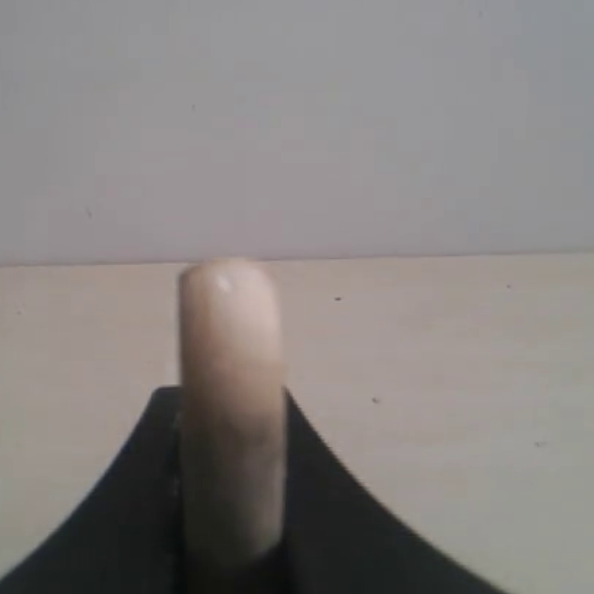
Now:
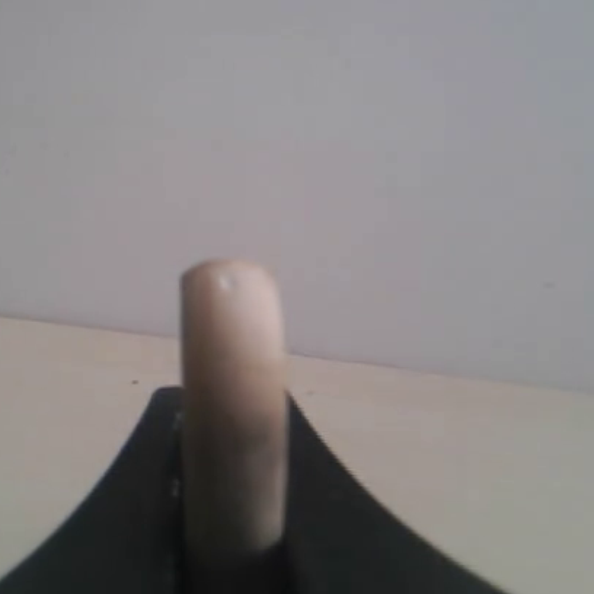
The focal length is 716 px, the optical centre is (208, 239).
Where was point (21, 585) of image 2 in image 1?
on the gripper
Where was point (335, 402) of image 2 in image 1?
[537, 288]
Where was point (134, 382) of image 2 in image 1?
[338, 296]
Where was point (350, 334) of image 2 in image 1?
[538, 224]
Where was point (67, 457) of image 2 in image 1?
[300, 362]
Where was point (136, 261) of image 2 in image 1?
[317, 189]
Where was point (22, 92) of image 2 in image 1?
[195, 52]
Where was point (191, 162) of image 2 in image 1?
[358, 84]
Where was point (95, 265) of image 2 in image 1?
[280, 199]
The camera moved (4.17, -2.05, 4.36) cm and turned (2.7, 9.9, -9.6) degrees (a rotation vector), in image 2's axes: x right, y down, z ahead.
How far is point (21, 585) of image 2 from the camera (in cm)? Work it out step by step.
In image 1: it moves with the camera, so can't triangulate
Depth ≈ 6.6 cm
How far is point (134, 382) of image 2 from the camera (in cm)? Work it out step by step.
In image 1: (338, 296)
Lens distortion: small
Without the rotation = (338, 296) rotated by (-2.7, -9.9, 9.6) degrees = (200, 339)
Parallax in x = 200 - 134 = 66 px
Pixels from centre = 200 - 208 = -8 px
Depth = (focal length * move right - pixels from centre * move ahead) / parallax = (716 * 4.17 - (-8) * 4.36) / 66 = (2985.72 - (-34.88)) / 66 = 3020.6 / 66 = 45.8 cm
